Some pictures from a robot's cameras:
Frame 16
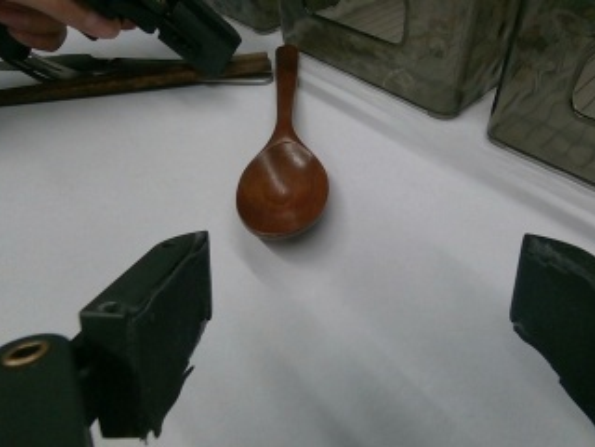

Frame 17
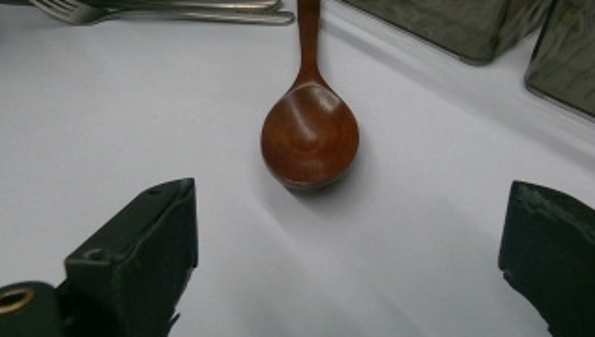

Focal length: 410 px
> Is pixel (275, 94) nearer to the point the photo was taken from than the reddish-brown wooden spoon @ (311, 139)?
no
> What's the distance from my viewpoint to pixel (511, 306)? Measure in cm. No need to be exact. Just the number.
13
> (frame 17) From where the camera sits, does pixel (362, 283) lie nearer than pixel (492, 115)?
yes
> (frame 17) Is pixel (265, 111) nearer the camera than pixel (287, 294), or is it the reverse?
pixel (287, 294)
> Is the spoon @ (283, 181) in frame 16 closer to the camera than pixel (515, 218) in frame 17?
no
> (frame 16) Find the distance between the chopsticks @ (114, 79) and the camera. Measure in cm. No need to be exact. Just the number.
28
